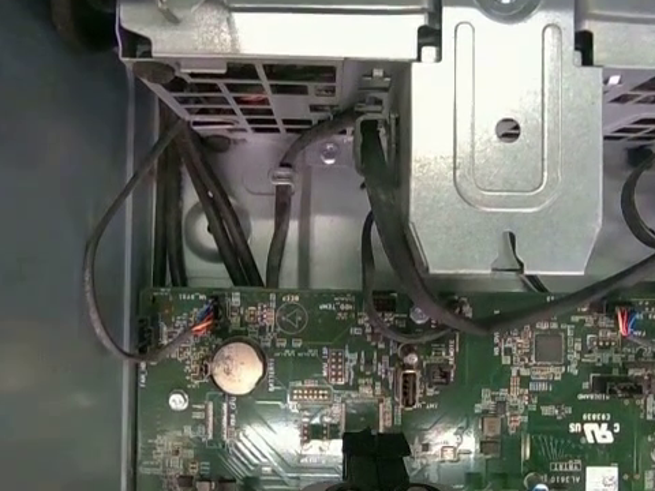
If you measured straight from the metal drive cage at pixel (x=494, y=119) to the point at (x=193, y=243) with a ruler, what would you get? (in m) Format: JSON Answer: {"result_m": 0.143}
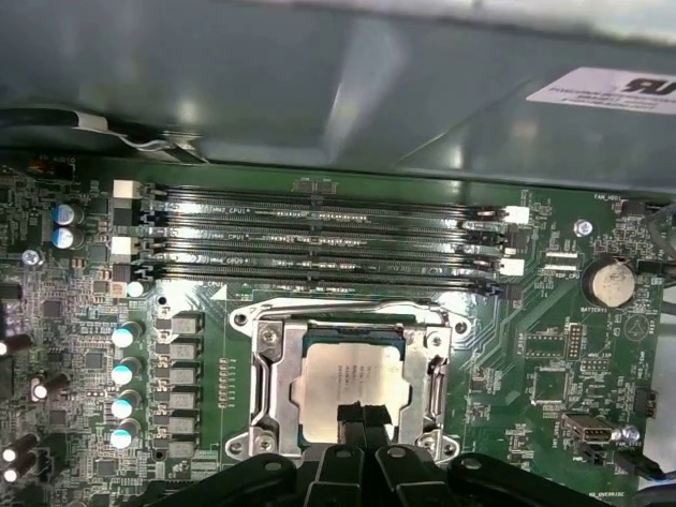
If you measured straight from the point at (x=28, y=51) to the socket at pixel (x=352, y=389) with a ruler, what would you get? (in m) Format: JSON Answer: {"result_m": 0.150}
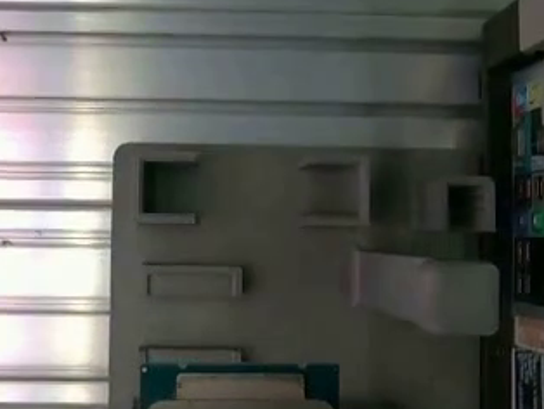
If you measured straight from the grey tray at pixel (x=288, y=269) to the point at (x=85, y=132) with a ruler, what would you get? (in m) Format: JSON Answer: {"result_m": 0.144}
